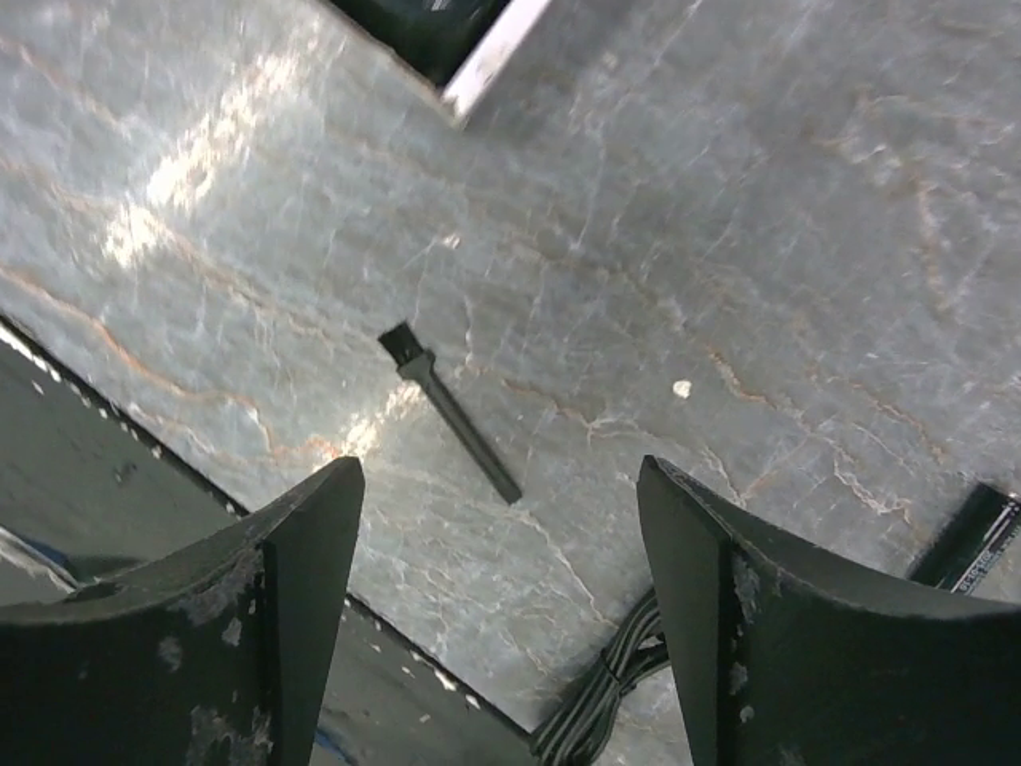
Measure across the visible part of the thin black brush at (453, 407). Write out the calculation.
True size ≈ 7.8 cm
Opposite edges: (388, 330), (521, 489)
Size in pixels = √((521 - 388)² + (489 - 330)²) = 207 px
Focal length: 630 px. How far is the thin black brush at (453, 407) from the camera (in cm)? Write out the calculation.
Depth = focal length · true size / size in pixels = 630 · 7.8 / 207 = 23.7 cm
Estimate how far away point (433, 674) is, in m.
0.263
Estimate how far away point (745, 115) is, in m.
0.198
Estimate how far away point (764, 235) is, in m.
0.211
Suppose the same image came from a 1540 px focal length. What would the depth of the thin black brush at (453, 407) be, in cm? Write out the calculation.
Depth = focal length · true size / size in pixels = 1540 · 7.8 / 207 = 58.0 cm
